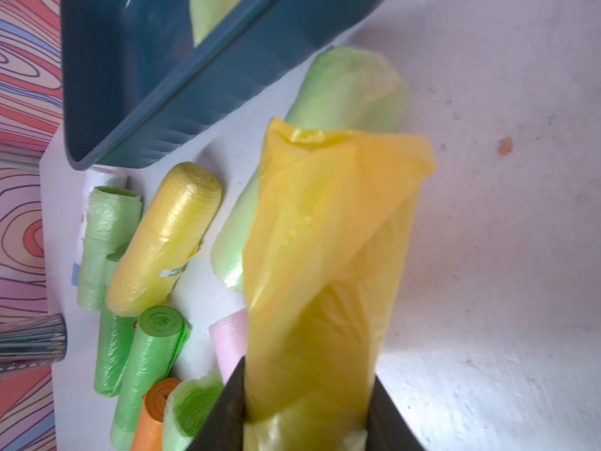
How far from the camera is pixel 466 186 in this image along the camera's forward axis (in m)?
0.131

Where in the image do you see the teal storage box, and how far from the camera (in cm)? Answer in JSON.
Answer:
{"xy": [146, 58], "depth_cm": 31.6}

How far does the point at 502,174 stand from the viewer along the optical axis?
0.123 m

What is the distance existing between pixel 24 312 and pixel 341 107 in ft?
2.609

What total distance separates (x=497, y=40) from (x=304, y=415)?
17.2 centimetres

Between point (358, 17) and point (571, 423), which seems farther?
point (358, 17)

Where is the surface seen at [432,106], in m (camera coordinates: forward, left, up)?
(0.139, -0.073, 0.061)

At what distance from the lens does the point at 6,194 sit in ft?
1.913

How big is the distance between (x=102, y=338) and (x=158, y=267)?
137mm

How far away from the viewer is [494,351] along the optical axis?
0.124m

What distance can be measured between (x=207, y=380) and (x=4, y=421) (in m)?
0.612

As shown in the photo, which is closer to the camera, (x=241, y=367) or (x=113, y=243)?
(x=241, y=367)

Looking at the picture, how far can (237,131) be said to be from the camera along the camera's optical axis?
22.5 centimetres

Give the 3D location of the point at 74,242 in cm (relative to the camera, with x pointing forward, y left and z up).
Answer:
(46.2, 41.6, -2.9)

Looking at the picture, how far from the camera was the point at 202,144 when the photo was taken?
0.832 feet

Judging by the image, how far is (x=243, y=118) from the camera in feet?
0.728

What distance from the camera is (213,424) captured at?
6.4cm

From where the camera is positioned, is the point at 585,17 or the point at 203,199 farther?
the point at 203,199
